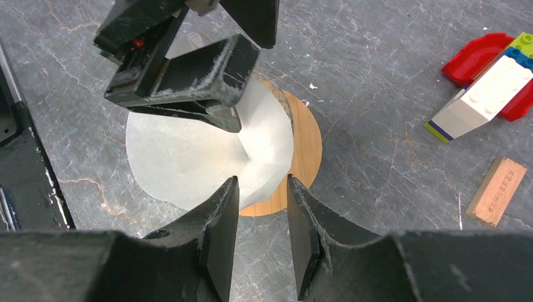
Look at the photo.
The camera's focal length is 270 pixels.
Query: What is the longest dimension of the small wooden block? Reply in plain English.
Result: I'd guess 3 inches.
